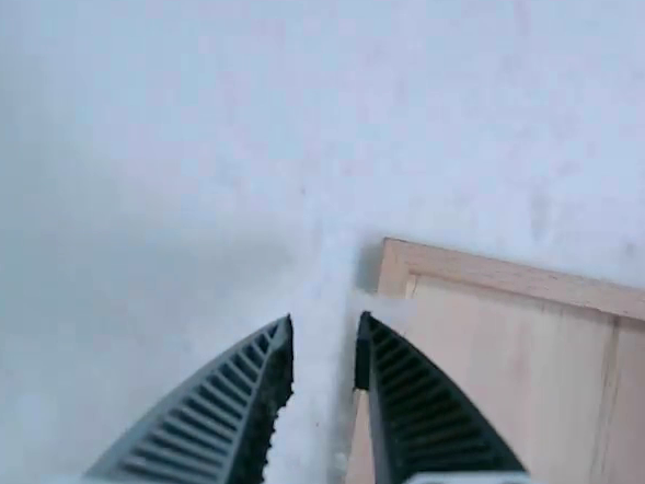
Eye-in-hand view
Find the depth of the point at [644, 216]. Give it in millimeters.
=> around 171 mm
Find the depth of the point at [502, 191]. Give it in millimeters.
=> around 168 mm
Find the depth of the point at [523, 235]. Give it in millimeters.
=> around 167 mm
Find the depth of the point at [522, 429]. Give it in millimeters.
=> around 159 mm
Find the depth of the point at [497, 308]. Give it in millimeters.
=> around 161 mm
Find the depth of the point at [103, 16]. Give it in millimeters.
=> around 161 mm
